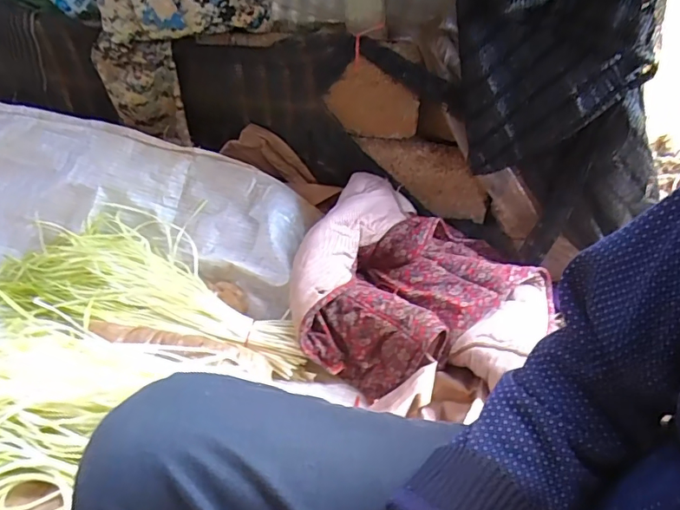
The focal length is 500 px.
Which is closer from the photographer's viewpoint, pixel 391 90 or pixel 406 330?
pixel 406 330

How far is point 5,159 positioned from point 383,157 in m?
0.776

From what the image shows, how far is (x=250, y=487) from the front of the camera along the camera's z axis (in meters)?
0.313

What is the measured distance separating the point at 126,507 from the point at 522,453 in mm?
251

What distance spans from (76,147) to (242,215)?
0.343m

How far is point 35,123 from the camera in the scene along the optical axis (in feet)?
3.322

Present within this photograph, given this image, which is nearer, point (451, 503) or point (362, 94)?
point (451, 503)

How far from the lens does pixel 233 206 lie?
3.360 ft

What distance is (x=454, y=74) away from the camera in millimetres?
948

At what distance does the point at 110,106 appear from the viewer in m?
1.058

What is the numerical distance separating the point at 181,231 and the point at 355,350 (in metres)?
0.414

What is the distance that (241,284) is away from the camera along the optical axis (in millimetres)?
964

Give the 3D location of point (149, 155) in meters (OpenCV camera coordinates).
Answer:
(-0.375, -0.196, 0.989)

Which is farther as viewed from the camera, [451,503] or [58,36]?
[58,36]

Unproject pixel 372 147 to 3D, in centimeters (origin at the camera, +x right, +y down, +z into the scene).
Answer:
(7.0, -22.9, 105.2)

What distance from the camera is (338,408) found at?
0.386 m

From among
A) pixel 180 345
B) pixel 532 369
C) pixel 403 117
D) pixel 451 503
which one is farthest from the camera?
pixel 403 117

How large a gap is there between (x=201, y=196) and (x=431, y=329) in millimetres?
548

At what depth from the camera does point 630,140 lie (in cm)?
90.8

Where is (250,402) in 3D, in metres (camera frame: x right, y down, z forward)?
(-0.063, 0.103, 0.351)

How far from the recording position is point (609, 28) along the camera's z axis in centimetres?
79.6

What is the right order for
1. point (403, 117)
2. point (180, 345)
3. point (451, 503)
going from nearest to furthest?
point (451, 503), point (180, 345), point (403, 117)

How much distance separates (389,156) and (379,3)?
0.310m
